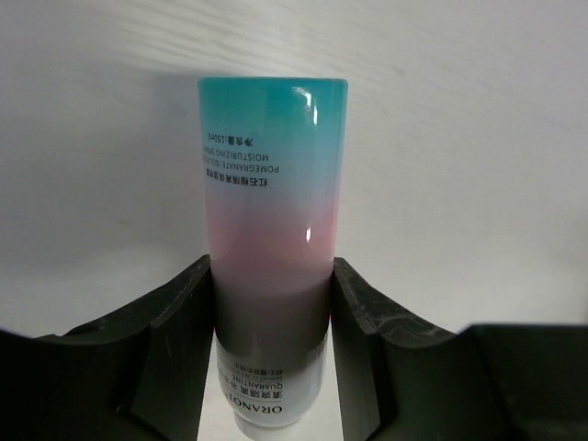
Which one is closer up, the surface at (x=359, y=239) or the surface at (x=168, y=310)?
The surface at (x=168, y=310)
What's the distance to the surface at (x=439, y=302) from the camera position, in meters?
0.289 meters
How far apart, point to point, are the surface at (x=359, y=239) and the surface at (x=182, y=46), in meters?
0.142 meters
Please report the distance between the lens and the surface at (x=29, y=125). Give it in meters.
0.126 meters
does the camera sit more than 0.2 meters from the surface at (x=182, y=46)
Reply YES or NO.
NO
